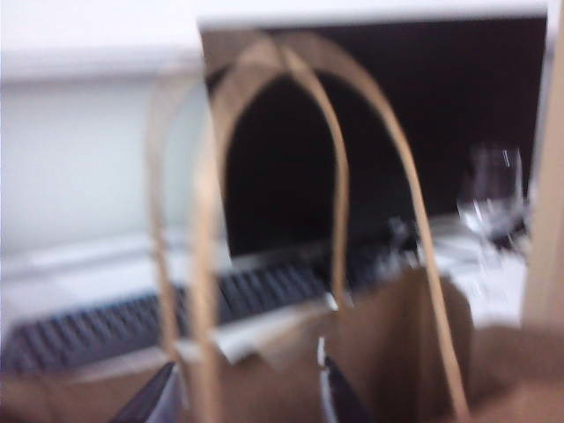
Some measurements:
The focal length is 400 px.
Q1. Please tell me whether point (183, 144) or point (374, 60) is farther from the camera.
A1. point (183, 144)

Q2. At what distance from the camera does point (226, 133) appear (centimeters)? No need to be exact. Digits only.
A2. 54

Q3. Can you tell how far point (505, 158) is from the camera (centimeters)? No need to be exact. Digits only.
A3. 51

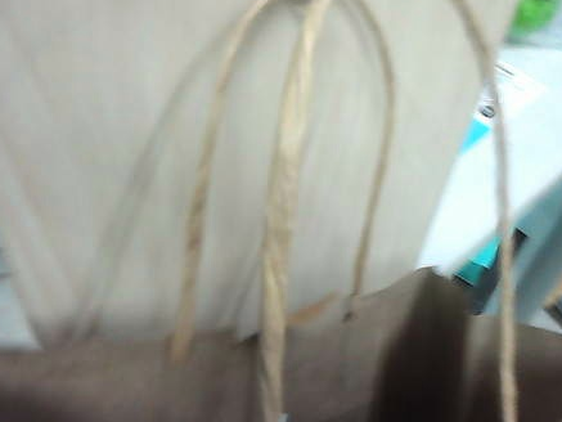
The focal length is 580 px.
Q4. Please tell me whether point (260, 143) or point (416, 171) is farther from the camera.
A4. point (416, 171)

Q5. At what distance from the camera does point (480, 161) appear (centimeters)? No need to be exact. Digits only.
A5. 49

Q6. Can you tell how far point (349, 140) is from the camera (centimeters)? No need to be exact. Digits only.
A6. 21

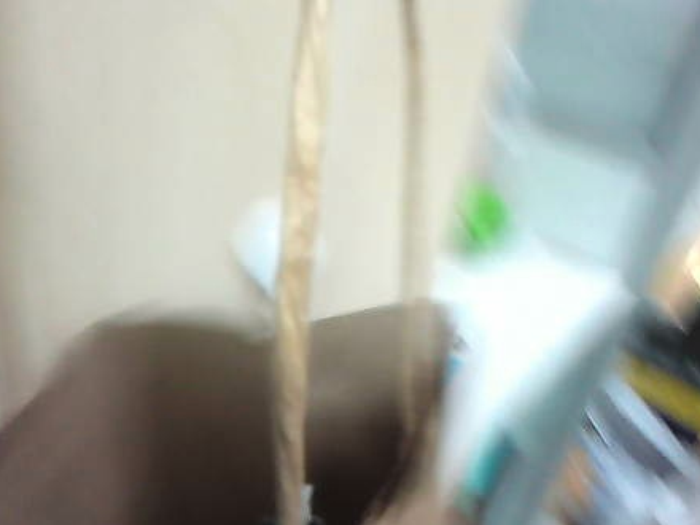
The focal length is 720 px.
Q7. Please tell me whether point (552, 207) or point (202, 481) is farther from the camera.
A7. point (552, 207)

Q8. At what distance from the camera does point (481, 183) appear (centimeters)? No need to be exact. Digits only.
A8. 80

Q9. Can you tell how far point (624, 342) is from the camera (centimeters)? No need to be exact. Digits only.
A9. 87

